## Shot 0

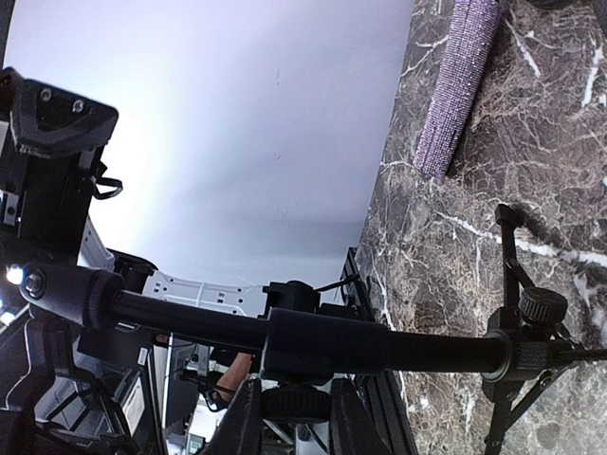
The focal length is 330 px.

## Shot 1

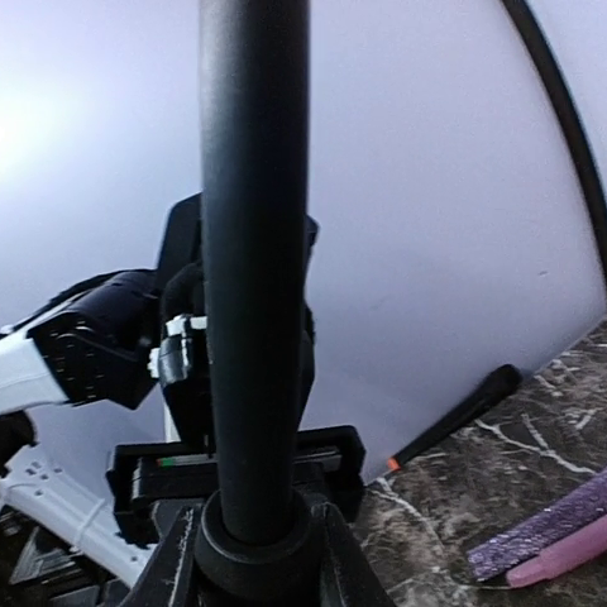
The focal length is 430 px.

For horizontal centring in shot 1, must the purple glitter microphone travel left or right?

left

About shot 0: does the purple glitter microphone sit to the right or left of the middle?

right

